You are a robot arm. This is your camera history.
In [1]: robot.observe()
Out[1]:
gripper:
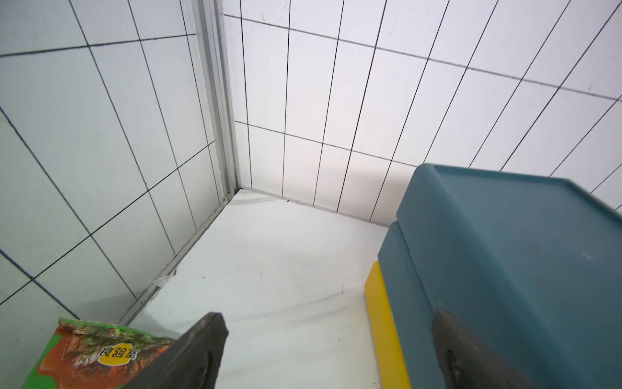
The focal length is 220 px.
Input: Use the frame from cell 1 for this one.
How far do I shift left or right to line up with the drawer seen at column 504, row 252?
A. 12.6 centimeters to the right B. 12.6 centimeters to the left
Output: A.
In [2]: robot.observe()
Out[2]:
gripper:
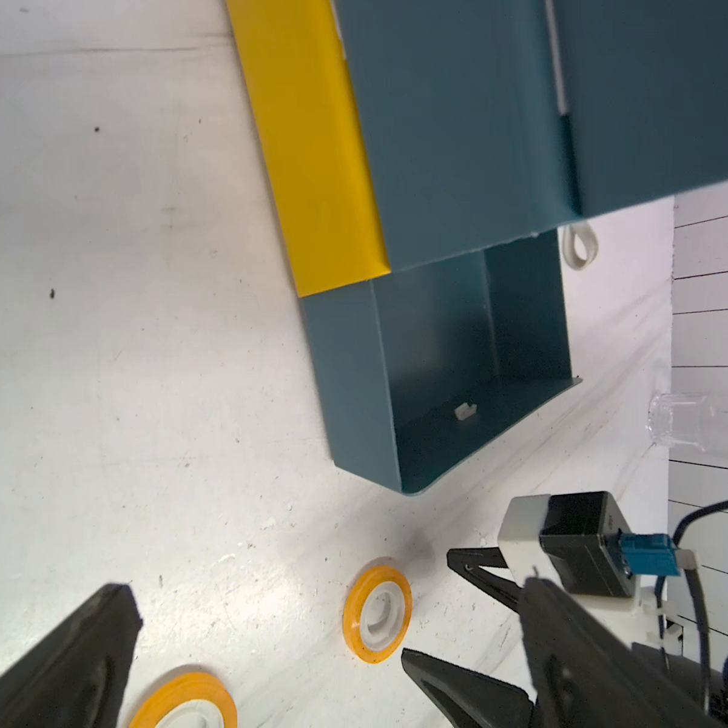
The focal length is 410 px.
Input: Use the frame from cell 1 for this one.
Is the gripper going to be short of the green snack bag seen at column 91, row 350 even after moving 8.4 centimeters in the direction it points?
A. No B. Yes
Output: A.
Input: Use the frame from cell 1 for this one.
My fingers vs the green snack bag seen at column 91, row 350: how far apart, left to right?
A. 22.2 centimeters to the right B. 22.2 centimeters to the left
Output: B.
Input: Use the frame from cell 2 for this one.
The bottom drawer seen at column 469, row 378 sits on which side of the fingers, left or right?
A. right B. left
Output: A.
